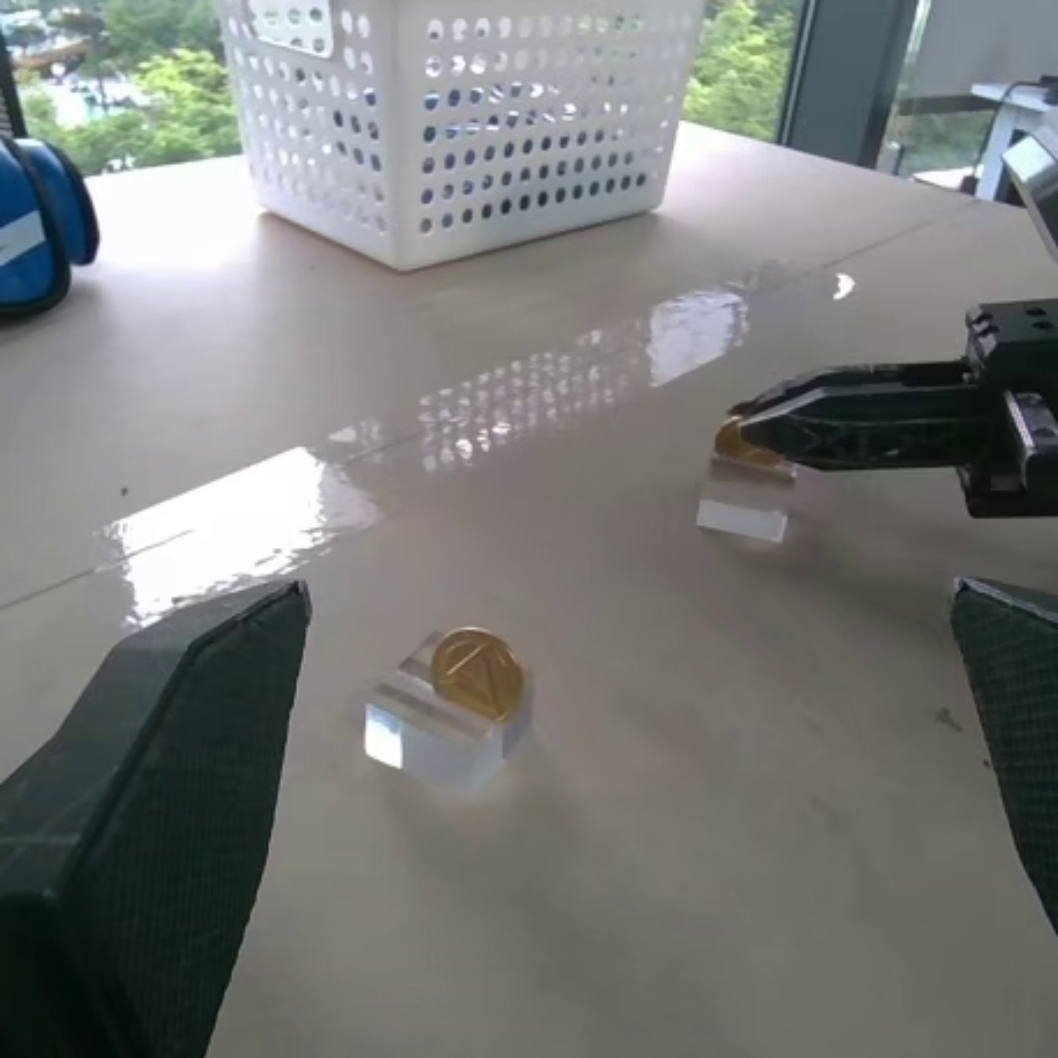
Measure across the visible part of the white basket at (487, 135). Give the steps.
True span: about 25.7 cm
Edge pixels: (241, 135), (674, 135)
Apparent span = 674 - 241 = 433 px
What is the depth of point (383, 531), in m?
0.291
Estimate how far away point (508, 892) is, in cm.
18.6
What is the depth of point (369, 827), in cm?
19.7
